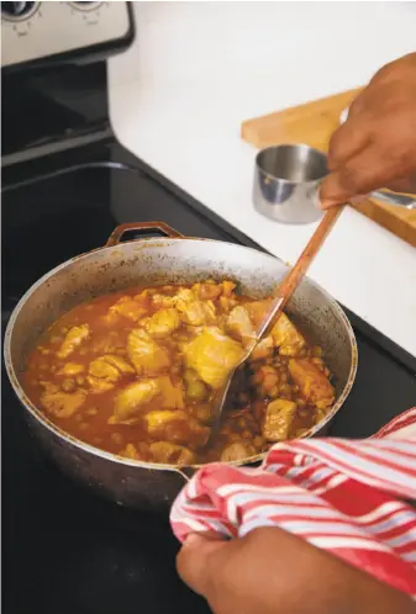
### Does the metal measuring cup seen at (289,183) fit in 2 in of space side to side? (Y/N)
N.

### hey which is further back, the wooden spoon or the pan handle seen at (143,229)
The pan handle.

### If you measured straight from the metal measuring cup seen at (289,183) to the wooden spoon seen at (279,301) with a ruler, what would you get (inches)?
9.0 in.

